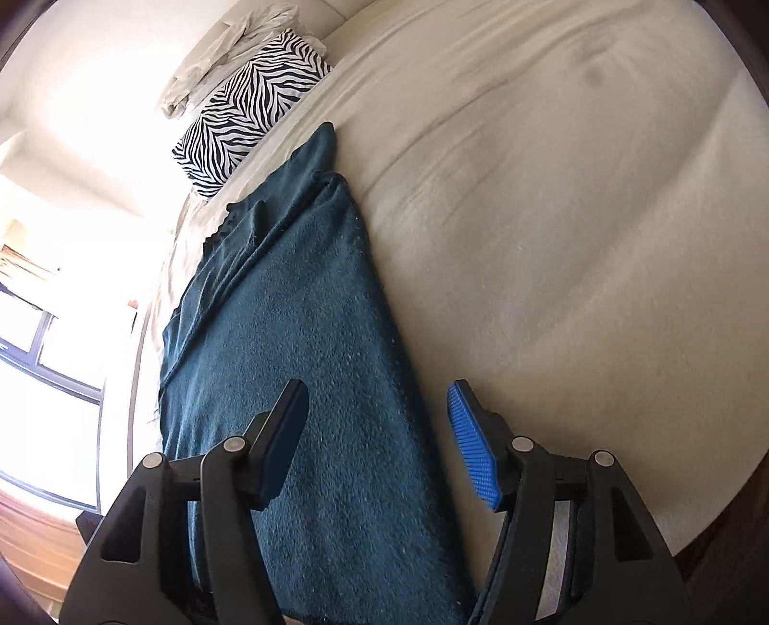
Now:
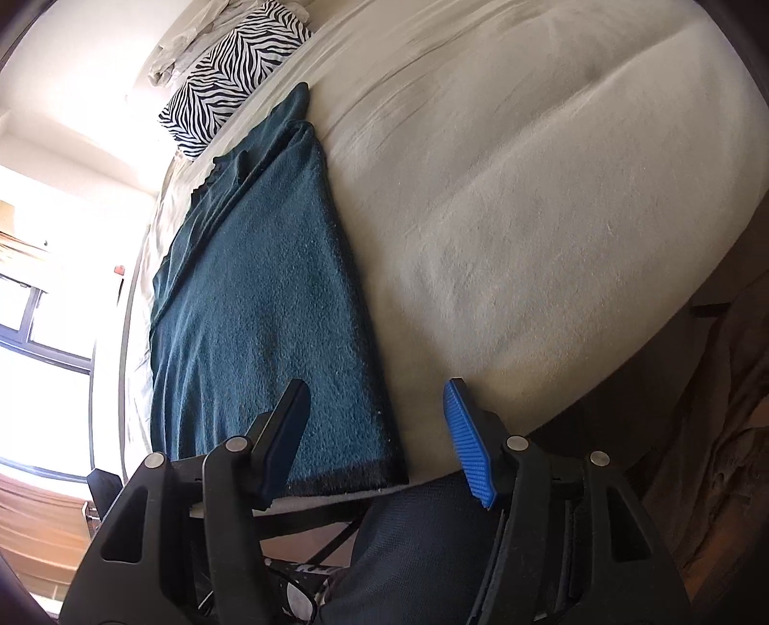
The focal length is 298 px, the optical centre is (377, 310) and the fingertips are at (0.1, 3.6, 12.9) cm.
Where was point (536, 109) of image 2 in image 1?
[653, 187]
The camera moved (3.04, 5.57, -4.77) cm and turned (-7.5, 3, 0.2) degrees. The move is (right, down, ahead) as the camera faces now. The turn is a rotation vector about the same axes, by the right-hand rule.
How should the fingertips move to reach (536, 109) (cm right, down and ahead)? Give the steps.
Match in image 1: (653, 187)
Lens distortion: too large to triangulate
Estimated depth ≈ 13.9 cm
Right of the camera ≈ 10.2 cm
Down from the camera ≈ -13.0 cm
Offset = (right, down, depth) - fingertips = (10.2, -13.0, 13.9) - (0.1, 3.6, 12.9) = (10.1, -16.6, 1.0) cm
Would the fingertips close on that exact spot? no
